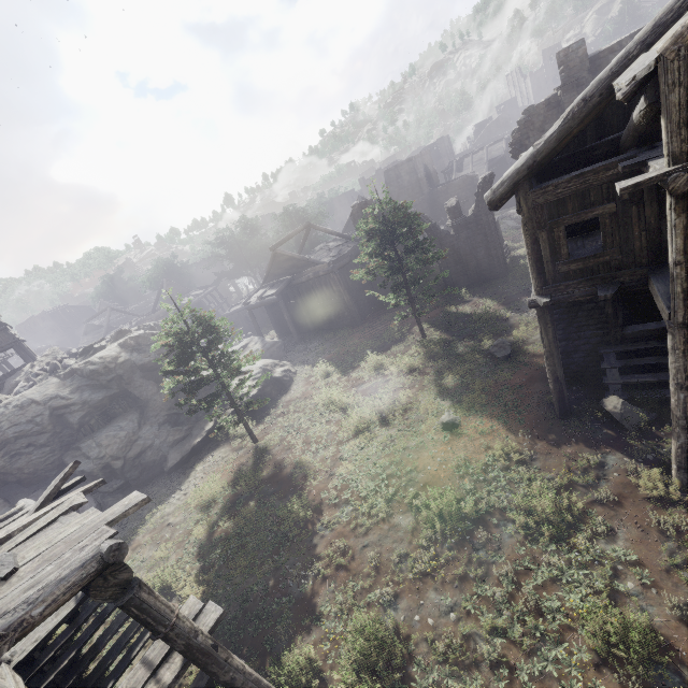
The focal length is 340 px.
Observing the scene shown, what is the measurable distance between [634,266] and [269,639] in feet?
42.5

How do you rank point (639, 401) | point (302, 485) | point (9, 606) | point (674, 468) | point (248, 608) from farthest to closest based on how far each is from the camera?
point (302, 485)
point (639, 401)
point (248, 608)
point (674, 468)
point (9, 606)

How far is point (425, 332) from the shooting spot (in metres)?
21.3

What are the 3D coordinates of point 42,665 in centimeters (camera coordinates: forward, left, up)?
(744, 652, -696)

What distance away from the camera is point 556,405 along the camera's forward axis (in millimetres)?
11219

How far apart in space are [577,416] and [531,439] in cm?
171

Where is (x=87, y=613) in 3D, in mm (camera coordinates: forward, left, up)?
(8195, 6108, -6415)

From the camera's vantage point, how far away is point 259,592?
32.4 feet

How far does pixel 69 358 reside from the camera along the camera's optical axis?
21859mm

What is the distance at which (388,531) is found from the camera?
10.1 meters

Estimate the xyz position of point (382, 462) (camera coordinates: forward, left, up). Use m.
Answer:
(12.58, -1.40, -4.34)

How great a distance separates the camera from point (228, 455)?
17.3 metres

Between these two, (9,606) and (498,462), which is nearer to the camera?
(9,606)

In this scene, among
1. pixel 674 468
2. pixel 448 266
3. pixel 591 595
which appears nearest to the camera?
pixel 591 595

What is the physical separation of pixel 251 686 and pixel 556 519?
24.6ft

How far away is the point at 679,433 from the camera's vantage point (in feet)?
24.8

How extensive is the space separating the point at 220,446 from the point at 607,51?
28.5 metres

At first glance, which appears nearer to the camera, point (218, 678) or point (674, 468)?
point (218, 678)

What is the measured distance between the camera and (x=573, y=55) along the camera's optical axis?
17797 millimetres

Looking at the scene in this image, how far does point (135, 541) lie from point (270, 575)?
7.35 meters

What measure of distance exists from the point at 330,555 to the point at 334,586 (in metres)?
0.88

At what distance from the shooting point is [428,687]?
6680 mm

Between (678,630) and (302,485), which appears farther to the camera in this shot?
(302,485)
